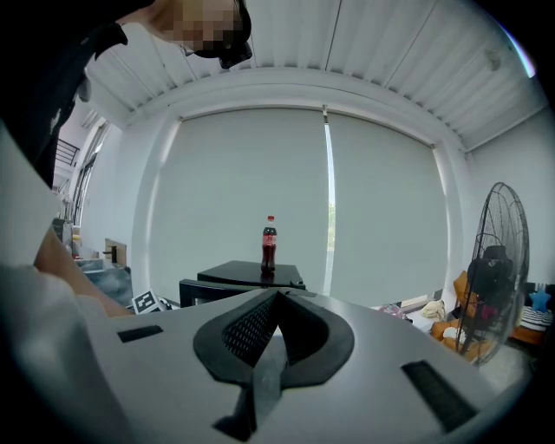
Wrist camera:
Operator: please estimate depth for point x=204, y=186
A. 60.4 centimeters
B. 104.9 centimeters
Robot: B
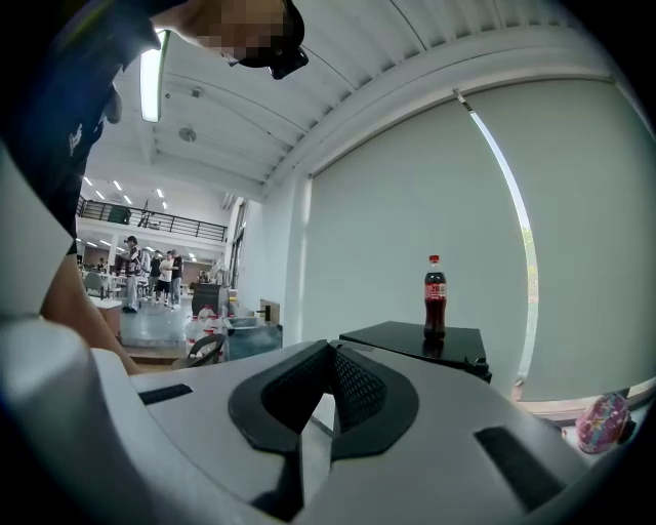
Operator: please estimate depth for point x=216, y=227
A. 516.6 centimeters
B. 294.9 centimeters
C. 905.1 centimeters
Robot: A
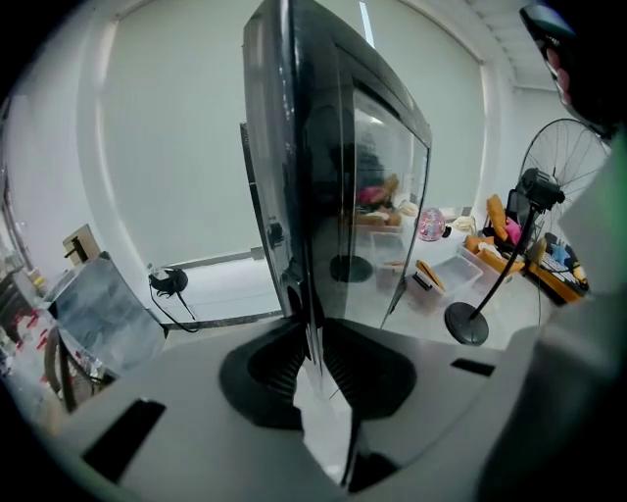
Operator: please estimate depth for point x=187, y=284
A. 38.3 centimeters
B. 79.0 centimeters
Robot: B
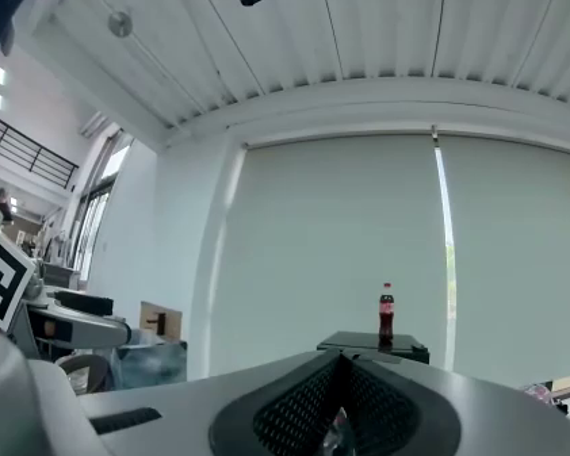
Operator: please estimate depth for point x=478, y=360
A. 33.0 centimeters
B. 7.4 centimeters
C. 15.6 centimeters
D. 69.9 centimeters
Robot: D
